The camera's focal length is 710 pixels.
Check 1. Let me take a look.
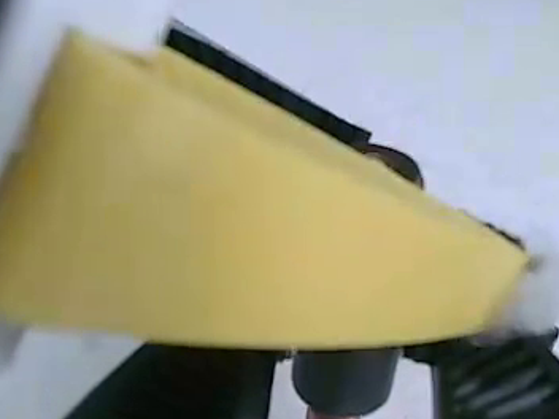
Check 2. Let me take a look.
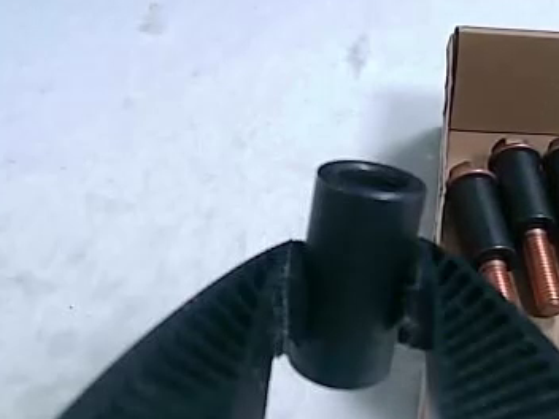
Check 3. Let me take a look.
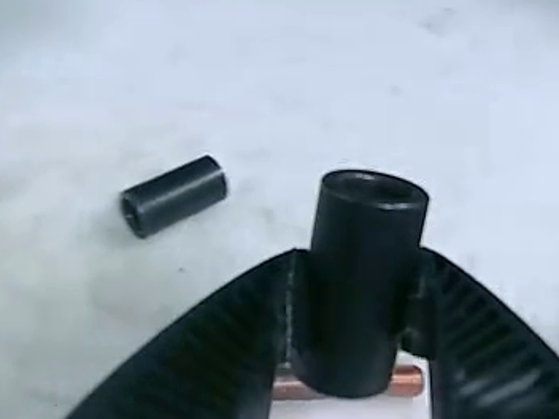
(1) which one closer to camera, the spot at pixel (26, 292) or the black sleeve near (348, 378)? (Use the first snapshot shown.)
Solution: The spot at pixel (26, 292).
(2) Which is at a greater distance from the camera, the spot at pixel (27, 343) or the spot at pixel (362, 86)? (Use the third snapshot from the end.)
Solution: The spot at pixel (362, 86).
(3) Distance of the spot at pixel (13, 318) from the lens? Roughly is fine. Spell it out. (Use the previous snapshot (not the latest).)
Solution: Twenty-five centimetres.
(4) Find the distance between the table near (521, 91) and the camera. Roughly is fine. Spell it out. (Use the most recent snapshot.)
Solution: Thirty-three centimetres.
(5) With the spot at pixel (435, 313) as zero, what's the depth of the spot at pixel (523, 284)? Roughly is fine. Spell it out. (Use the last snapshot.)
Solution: Fourteen centimetres.
